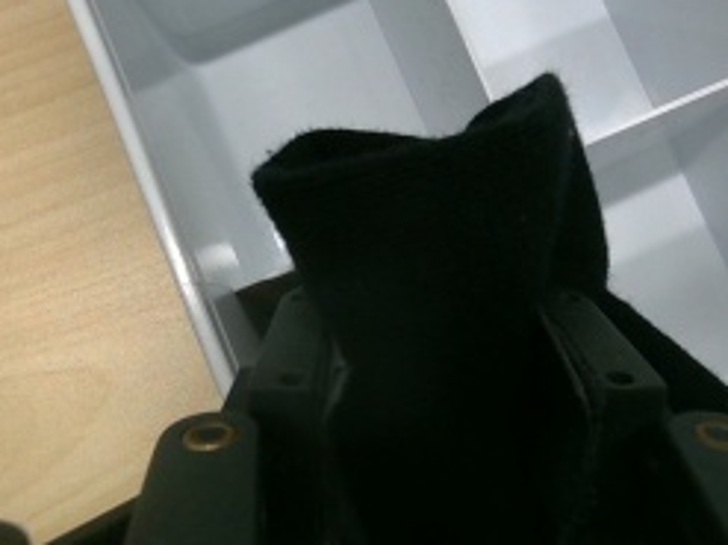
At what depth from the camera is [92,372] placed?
171 millimetres

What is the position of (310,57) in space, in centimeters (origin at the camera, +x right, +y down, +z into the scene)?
(-1.5, -6.0, 17.9)

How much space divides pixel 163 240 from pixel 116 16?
4.8 centimetres

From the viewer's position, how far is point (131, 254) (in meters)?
0.175

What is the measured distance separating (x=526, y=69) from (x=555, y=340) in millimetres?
118

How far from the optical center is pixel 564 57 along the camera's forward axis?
0.594 ft

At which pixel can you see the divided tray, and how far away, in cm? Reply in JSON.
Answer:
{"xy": [688, 27], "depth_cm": 15.4}

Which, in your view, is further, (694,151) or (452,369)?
(694,151)

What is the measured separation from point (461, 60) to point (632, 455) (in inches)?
3.39

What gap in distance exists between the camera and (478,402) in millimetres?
87

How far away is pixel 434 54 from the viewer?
0.145m

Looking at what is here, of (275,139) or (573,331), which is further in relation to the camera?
(275,139)

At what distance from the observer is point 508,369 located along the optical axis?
0.286ft

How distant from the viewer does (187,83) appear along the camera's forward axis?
0.170 meters

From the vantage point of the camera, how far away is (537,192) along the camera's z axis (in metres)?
0.078

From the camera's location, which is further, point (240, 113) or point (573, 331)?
point (240, 113)

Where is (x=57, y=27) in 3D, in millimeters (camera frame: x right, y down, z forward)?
(-85, -68, 180)

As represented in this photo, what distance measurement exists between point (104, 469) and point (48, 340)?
38mm
